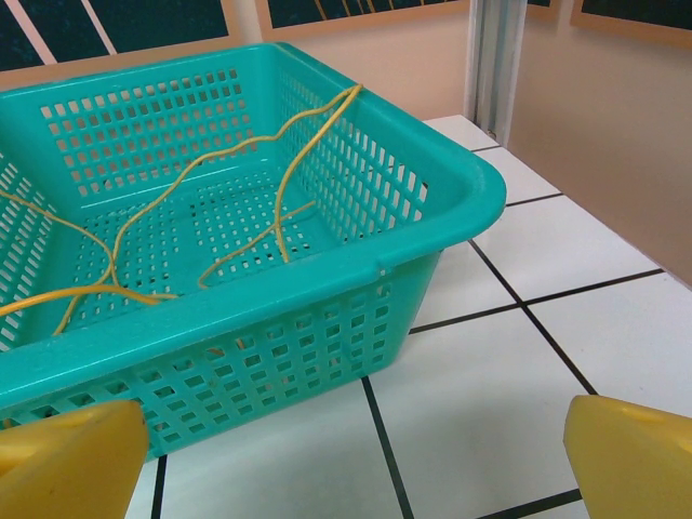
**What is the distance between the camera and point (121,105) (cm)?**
Approximately 36.7 centimeters.

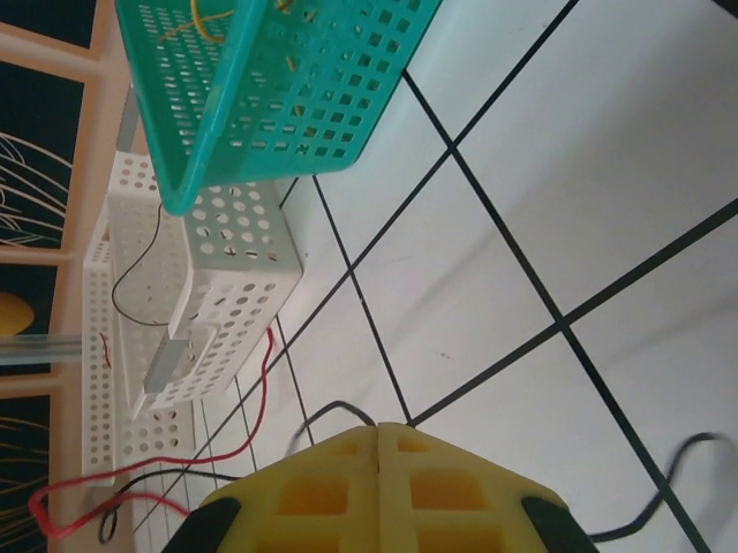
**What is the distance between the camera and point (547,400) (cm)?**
Approximately 17.7 centimeters.

